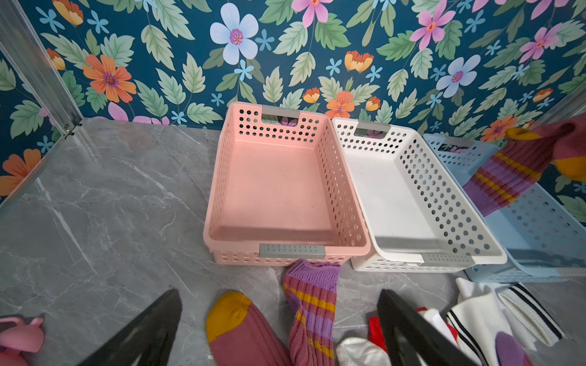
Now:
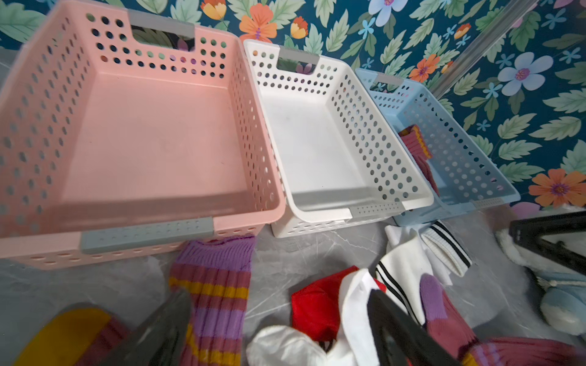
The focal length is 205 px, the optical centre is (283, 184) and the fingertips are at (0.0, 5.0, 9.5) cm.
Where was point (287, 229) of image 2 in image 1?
[366, 264]
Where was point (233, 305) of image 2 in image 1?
[325, 314]
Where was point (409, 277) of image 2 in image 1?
[482, 330]
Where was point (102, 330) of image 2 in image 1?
[249, 308]
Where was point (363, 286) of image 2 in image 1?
[434, 323]
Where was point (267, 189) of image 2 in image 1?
[354, 231]
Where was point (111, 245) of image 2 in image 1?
[272, 253]
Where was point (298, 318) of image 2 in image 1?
[375, 338]
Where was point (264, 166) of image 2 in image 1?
[351, 213]
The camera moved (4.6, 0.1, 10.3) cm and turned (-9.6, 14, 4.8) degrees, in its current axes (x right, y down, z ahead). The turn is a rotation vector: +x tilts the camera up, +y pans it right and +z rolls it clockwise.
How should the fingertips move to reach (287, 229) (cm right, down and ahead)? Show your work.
Match in image 1: (366, 264)
Lens distortion: small
Corrected for the turn = (366, 264) rotated by (9.6, -14, -4.8) degrees = (314, 218)
Parallax in x = 314 − 287 = 27 px
Pixels from centre = 314 − 283 = 31 px
Depth = (focal length × move right − pixels from centre × move ahead) ÷ parallax = (205 × 4.6 − 31 × 10.3) ÷ 27 = (943 − 319.3) ÷ 27 = 623.7 ÷ 27 = 23.1 cm
Right of the camera ≈ 0.5 cm
Down from the camera ≈ 4.8 cm
From the fingertips = (right, down, depth) − fingertips = (0.5, 4.8, 23.1) − (0.0, 5.0, 9.5) = (0.5, -0.2, 13.6) cm
Would closing now pinch that exact spot? no
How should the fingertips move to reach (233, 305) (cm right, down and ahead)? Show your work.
Match in image 1: (325, 314)
Lens distortion: small
Corrected for the turn = (325, 314) rotated by (9.6, -14, -4.8) degrees = (281, 266)
Parallax in x = 281 − 233 = 48 px
Pixels from centre = 281 − 283 = -2 px
Depth = (focal length × move right − pixels from centre × move ahead) ÷ parallax = (205 × 4.6 − (-2) × 10.3) ÷ 48 = (943 − (-20.6)) ÷ 48 = 963.6 ÷ 48 = 20.1 cm
Right of the camera ≈ -4.9 cm
Down from the camera ≈ 11.1 cm
From the fingertips = (right, down, depth) − fingertips = (-4.9, 11.1, 20.1) − (0.0, 5.0, 9.5) = (-4.9, 6.1, 10.6) cm
Would closing now pinch that exact spot? no
